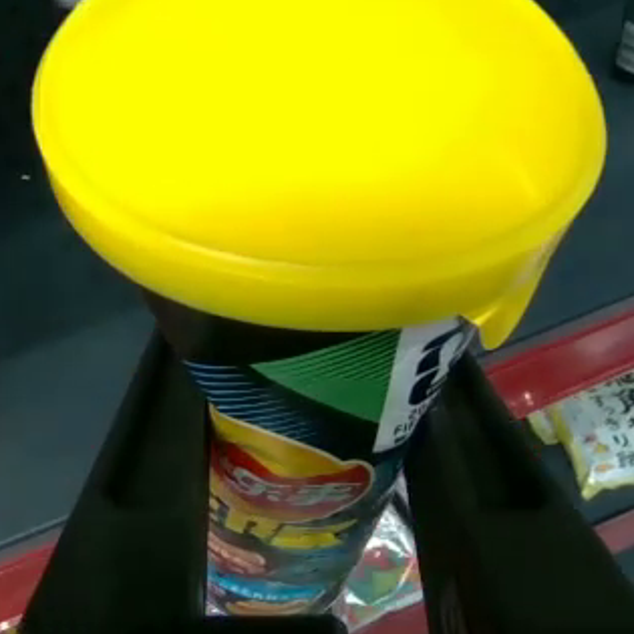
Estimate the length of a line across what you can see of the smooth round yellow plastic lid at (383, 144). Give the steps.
Real size ≈ 5.9 cm
Edges: (32, 114), (601, 164)
Size in pixels = √((601 − 32)² + (164 − 114)²) = 571 px
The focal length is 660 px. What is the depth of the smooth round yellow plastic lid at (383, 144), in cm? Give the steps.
Distance from the camera = focal length × real size ÷ size in pixels = 660 × 5.9 ÷ 571 = 6.8 cm
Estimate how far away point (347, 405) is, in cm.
7.9
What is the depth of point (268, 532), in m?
0.111
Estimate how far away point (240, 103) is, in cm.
6.8
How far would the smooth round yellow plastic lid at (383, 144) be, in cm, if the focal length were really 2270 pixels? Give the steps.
Distance from the camera = focal length × real size ÷ size in pixels = 2270 × 5.9 ÷ 571 = 23.5 cm
